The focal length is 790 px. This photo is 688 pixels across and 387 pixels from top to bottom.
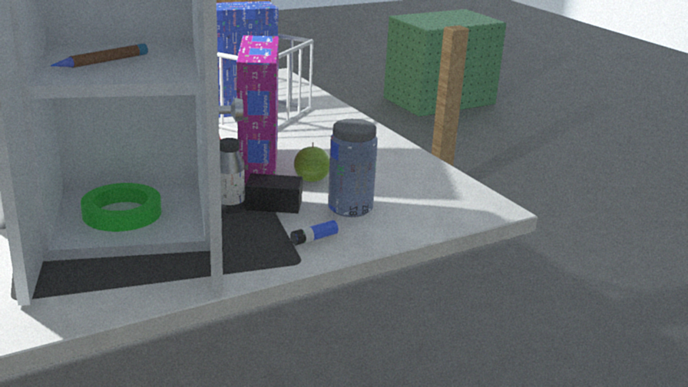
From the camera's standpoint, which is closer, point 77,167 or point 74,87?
point 74,87

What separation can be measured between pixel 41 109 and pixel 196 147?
252 millimetres

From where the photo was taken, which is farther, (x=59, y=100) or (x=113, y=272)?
(x=59, y=100)

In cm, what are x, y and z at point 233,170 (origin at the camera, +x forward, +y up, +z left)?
(117.0, 3.4, 16.5)

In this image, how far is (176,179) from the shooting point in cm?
124.1

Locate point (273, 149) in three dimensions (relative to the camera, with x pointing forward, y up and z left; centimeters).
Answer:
(126.4, 7.1, 11.3)

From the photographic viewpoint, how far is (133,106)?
117.7cm

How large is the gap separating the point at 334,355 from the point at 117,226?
1204 millimetres

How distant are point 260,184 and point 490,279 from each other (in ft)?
5.112

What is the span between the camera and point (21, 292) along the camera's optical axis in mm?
941

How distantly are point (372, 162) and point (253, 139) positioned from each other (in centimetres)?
20.6

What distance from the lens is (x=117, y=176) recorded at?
1.218 m

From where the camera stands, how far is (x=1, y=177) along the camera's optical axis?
87.7cm

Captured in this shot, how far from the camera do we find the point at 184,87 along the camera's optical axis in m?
0.989

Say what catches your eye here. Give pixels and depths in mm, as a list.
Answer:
- jar (352, 167): 1168 mm
- battery (314, 233): 1122 mm
- marker (103, 56): 1041 mm
- block (273, 193): 1195 mm

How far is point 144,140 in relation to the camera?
1203mm

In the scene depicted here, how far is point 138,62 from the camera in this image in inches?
41.66
